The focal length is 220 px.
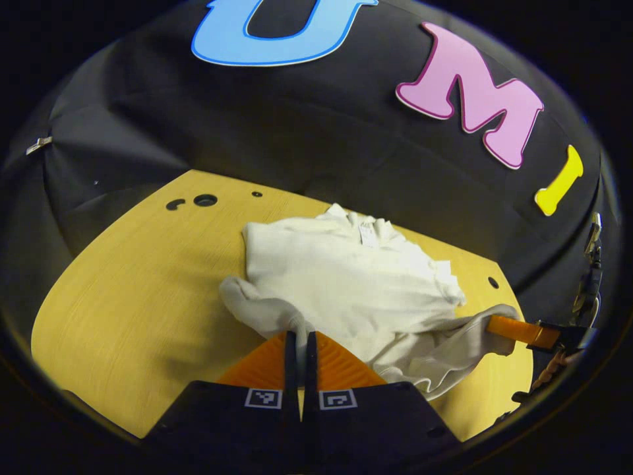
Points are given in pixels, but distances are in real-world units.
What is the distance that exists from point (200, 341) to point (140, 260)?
0.606 feet

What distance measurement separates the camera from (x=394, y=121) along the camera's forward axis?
0.30 meters

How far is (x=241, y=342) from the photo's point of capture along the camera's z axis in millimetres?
208

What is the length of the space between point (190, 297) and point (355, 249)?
29.3 centimetres

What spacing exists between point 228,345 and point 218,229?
236 mm

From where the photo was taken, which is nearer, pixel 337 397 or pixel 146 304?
pixel 337 397

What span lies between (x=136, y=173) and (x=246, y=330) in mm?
564

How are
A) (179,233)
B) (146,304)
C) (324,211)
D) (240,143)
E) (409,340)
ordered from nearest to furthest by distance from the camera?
(146,304), (409,340), (179,233), (240,143), (324,211)

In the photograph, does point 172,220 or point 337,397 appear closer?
point 337,397

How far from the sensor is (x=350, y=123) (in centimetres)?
32.5

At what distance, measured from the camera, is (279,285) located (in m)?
0.28

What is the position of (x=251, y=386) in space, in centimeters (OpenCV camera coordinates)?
(-2.8, 7.6, 6.9)

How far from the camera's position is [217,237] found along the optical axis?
0.34 m

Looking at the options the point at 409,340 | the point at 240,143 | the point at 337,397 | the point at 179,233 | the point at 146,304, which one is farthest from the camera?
the point at 240,143

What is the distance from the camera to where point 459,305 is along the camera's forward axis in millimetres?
342

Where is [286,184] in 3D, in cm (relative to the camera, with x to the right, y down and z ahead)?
(-7.1, -14.6, 49.2)

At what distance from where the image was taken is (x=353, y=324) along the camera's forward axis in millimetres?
258

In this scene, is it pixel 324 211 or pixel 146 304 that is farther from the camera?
pixel 324 211

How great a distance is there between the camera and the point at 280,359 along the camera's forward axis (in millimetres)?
96

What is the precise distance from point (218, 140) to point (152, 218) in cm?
24.1

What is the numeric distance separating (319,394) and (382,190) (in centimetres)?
45.7

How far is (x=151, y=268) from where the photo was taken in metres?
0.25

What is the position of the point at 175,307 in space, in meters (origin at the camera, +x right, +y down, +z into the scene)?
(-0.182, 0.102, 0.216)
